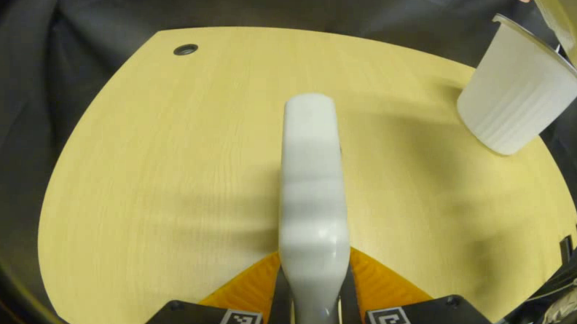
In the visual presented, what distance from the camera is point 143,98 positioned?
0.335m

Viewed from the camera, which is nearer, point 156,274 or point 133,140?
point 156,274

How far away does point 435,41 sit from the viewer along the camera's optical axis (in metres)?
0.520

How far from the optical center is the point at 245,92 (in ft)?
1.145

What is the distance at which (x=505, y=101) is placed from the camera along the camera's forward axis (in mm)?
263

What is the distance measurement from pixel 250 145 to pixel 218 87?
0.145 meters

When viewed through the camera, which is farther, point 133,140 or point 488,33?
point 488,33

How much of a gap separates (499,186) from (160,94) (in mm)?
621

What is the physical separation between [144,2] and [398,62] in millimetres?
744

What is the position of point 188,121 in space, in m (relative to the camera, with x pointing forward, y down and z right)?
(0.308, -0.062, -0.145)

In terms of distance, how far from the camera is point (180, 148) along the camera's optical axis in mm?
282

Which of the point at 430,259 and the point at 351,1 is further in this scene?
the point at 351,1

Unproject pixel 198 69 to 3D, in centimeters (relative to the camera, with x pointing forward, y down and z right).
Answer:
(38.3, -19.2, -17.4)

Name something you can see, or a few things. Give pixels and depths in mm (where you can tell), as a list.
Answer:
- wooden desktop (159, 171): 260 mm
- small broom (312, 186): 122 mm
- pale dustpan (564, 4)
- white garbage bin (516, 91)

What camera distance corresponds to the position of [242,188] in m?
0.261

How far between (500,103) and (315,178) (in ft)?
1.350

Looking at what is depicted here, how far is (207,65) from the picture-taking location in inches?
15.48

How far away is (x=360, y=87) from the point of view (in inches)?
15.13
